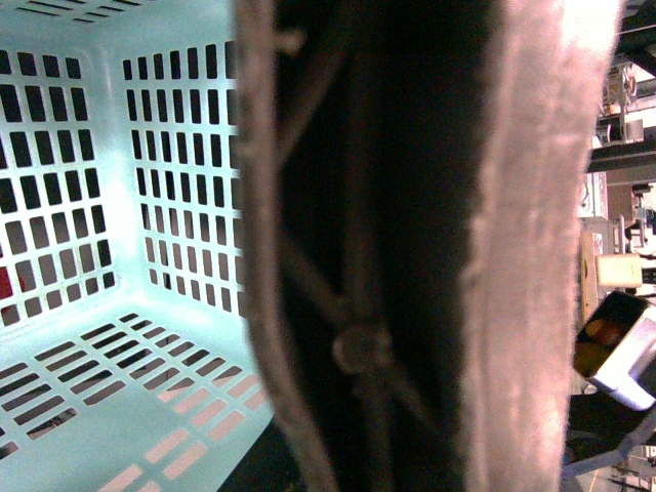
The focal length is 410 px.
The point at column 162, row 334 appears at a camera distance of 298 mm.
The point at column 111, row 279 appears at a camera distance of 325 mm.
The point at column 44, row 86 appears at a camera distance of 254 mm.
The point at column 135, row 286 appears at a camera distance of 332 mm.
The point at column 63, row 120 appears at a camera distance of 267 mm.
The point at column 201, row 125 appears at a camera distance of 260 mm.
